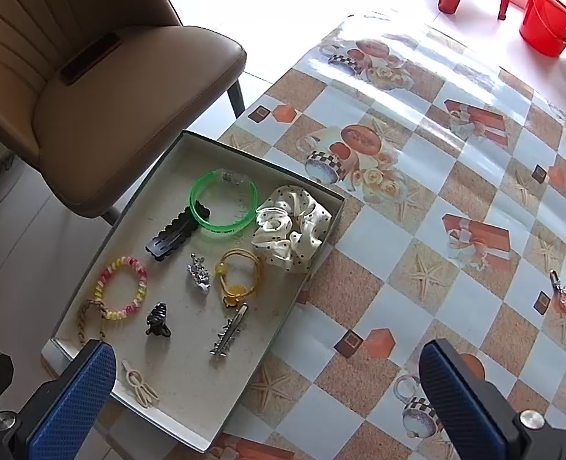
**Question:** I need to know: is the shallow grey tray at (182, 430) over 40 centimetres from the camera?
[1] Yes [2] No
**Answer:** 2

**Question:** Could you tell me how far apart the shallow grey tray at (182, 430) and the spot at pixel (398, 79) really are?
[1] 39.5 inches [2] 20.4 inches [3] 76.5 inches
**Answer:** 2

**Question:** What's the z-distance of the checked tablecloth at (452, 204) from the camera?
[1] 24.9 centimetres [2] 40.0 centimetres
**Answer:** 2

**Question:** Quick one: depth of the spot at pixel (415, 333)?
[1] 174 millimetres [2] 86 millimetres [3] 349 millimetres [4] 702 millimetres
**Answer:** 3

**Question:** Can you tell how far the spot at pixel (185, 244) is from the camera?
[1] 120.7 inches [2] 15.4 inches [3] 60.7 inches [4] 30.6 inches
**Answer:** 2

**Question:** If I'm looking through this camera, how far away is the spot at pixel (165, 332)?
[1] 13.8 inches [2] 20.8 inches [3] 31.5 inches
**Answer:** 1

